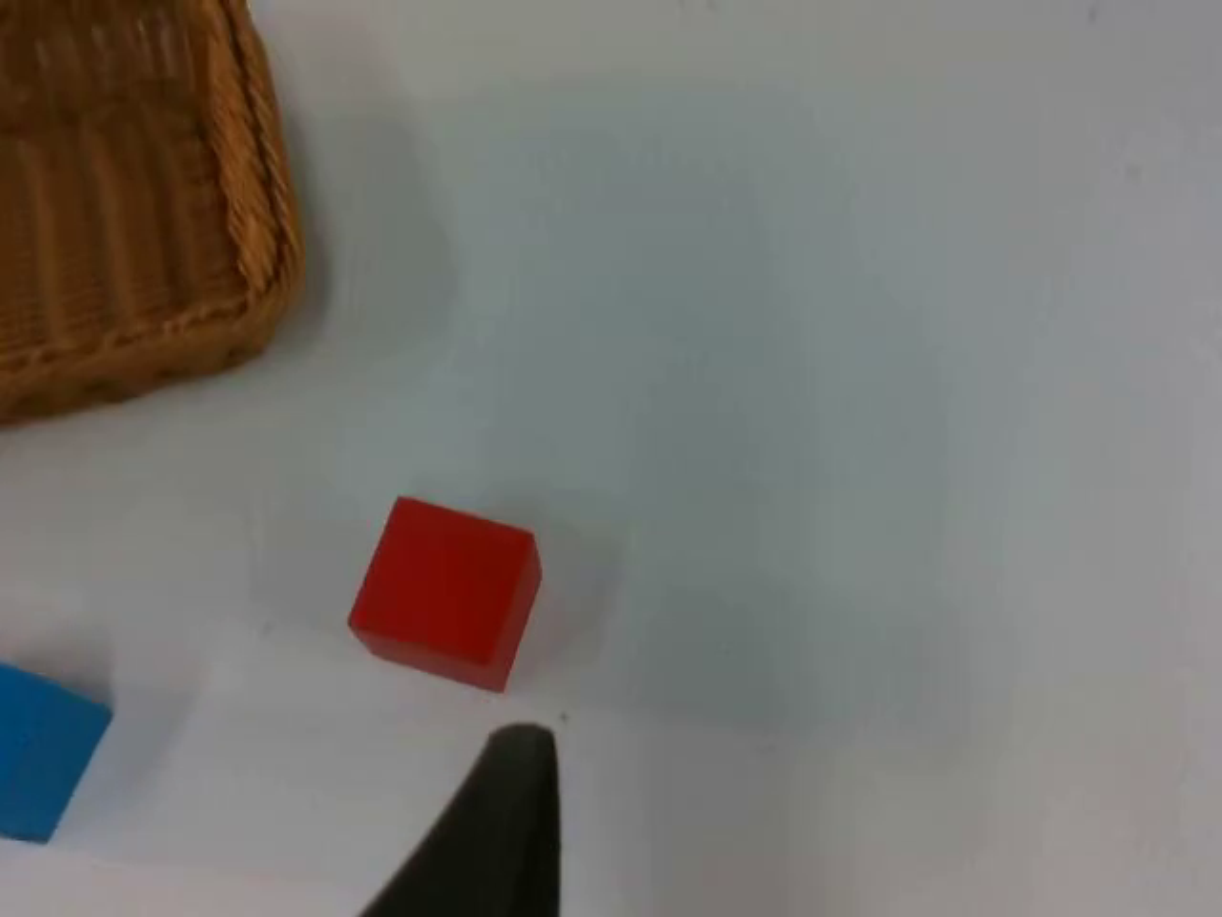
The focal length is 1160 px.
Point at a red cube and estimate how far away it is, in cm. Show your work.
Position in the image: (443, 591)
Edges: (422, 669), (473, 515)
Span in the image = √((473 − 422)² + (669 − 515)²) = 162 px
Physical span ≈ 5.7 cm
Depth = focal length × physical span / span in the image = 1160 × 5.7 / 162 = 40.8 cm
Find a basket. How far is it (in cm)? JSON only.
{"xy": [134, 191], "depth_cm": 48.8}
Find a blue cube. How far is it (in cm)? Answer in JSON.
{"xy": [39, 751], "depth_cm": 37.3}
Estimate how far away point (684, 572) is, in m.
0.44
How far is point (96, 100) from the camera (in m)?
0.50
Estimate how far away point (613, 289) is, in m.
0.49
